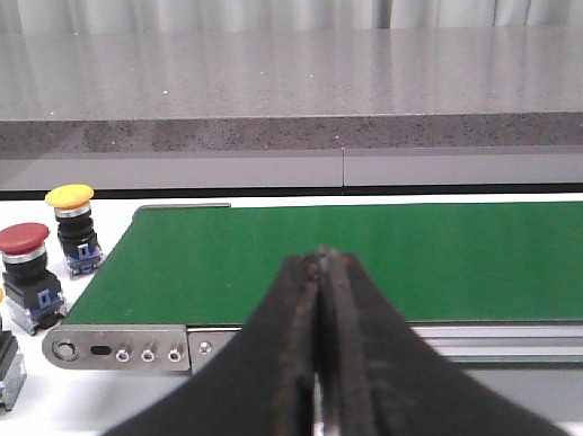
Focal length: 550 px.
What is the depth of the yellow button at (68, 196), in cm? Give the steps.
Real size: about 3.7 cm
Opposite edges: (45, 196), (91, 196)
Apparent size = 91 - 45 = 46 px
Depth = focal length * real size / apparent size = 550 * 3.7 / 46 = 44.2 cm
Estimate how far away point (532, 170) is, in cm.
61.6
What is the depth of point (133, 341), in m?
0.308
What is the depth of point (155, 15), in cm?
116.6
